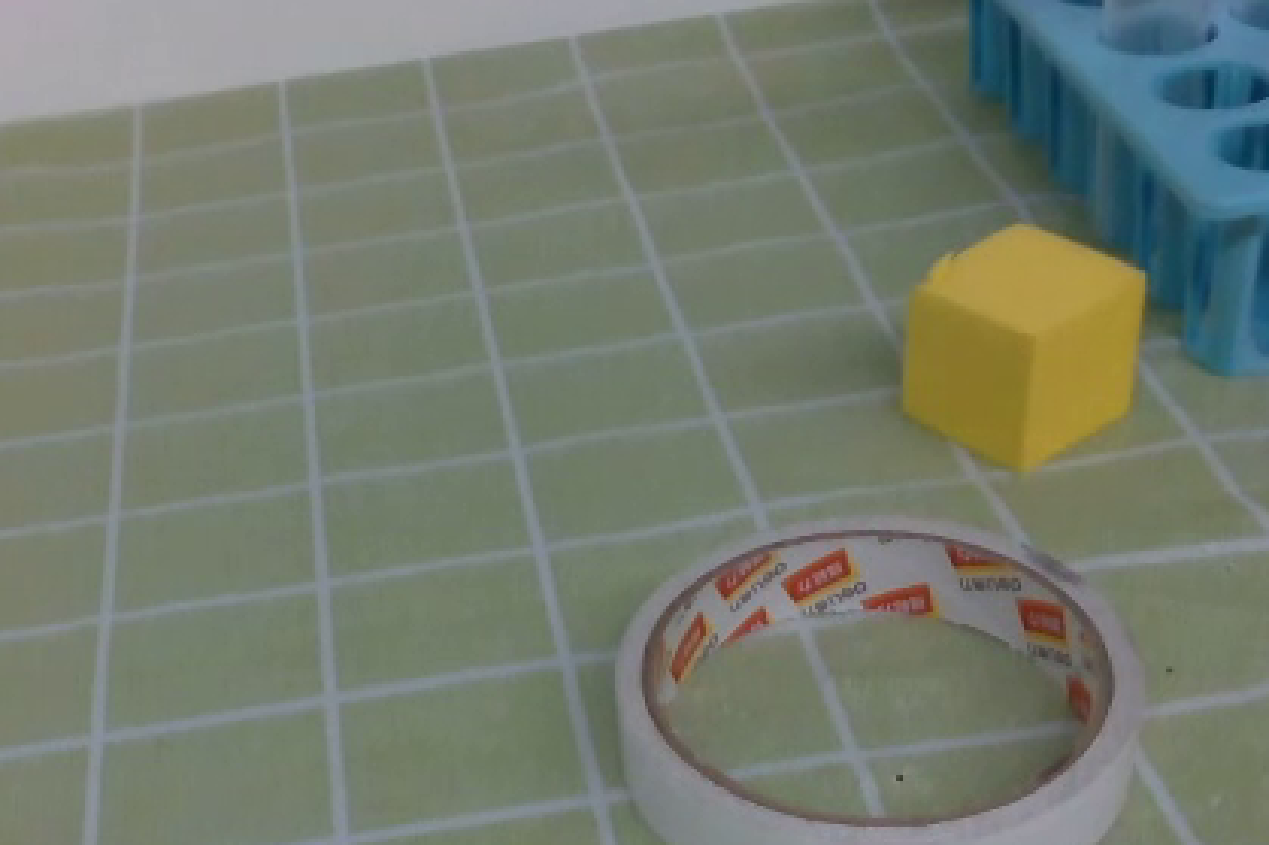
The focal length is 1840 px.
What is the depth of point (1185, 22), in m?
0.462
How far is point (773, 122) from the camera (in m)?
0.589
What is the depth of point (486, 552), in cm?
42.7
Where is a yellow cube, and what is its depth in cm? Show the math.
Location: (1028, 343)
Endpoints: (1004, 466), (1037, 229)
Apparent size = √((1037 − 1004)² + (466 − 229)²) = 239 px
Actual size ≈ 5.6 cm
Distance = focal length × actual size / apparent size = 1840 × 5.6 / 239 = 43.1 cm
